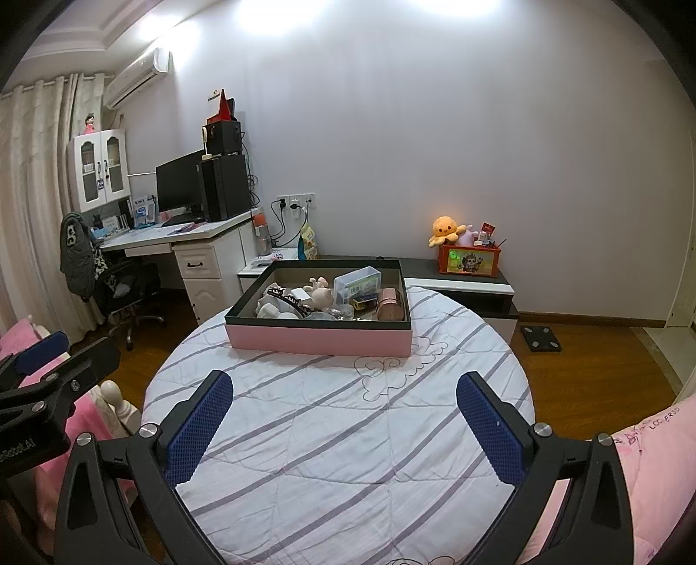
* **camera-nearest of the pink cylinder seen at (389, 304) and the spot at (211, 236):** The pink cylinder seen at (389, 304).
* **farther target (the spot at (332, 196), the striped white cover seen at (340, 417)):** The spot at (332, 196).
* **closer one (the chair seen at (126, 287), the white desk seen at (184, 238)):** The white desk.
